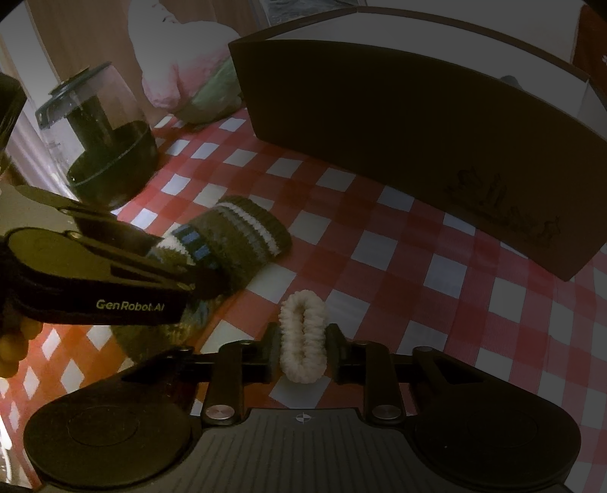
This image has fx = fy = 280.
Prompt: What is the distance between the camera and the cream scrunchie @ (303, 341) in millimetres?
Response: 135

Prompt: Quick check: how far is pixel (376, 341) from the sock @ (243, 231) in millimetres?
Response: 111

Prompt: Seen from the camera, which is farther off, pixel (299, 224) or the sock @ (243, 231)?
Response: pixel (299, 224)

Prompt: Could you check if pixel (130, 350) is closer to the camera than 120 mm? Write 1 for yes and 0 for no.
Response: 0

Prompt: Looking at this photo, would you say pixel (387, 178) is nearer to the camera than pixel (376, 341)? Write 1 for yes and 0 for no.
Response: 0

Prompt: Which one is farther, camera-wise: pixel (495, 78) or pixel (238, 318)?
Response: pixel (238, 318)

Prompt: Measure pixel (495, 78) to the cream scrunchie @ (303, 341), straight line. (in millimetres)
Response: 174

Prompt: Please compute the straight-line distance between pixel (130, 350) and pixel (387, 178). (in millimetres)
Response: 230

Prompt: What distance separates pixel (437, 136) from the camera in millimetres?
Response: 158

